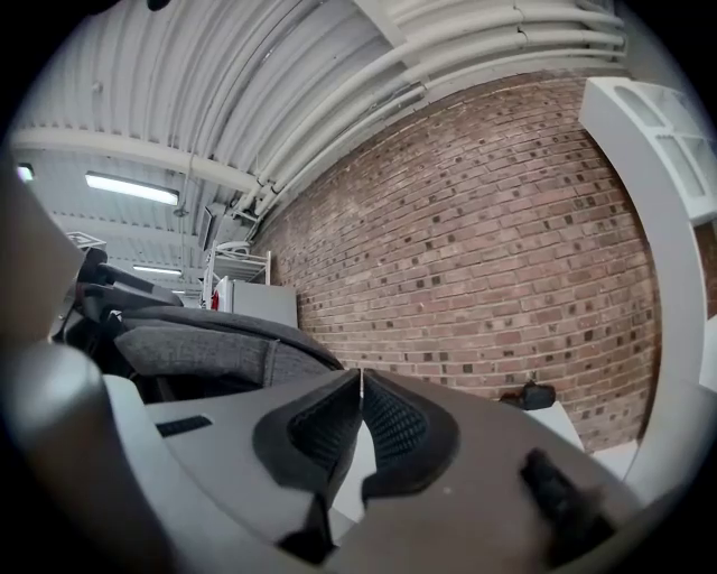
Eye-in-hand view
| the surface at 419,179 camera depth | 32.8 in |
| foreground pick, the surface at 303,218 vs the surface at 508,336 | The surface at 508,336 |
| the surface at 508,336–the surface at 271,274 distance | 84.3 in |
